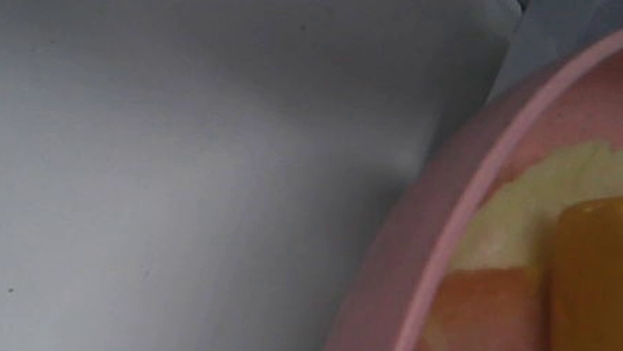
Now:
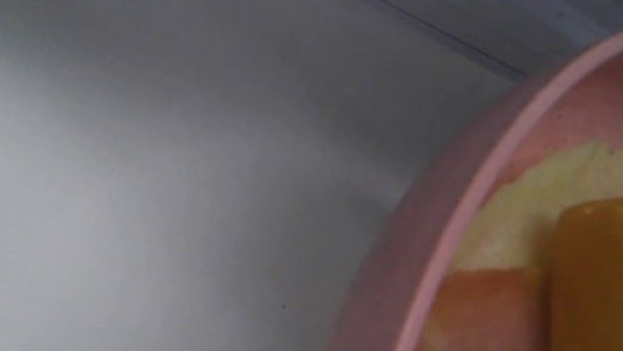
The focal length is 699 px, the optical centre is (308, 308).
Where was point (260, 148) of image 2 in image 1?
out of view
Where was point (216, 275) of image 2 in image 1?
out of view
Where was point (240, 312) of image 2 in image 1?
out of view
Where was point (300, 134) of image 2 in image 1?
out of view
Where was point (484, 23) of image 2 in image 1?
out of view
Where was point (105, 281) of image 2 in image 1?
out of view
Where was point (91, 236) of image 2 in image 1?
out of view
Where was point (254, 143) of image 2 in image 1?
out of view
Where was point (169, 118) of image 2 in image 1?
out of view
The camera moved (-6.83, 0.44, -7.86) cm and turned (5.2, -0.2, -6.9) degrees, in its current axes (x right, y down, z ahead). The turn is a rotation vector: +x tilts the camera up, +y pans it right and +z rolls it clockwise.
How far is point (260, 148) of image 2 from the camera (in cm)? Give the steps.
Match in image 1: out of view, so can't triangulate
Depth ≈ 24.7 cm
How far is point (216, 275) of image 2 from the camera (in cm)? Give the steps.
Match in image 1: out of view, so can't triangulate
Depth ≈ 24.4 cm
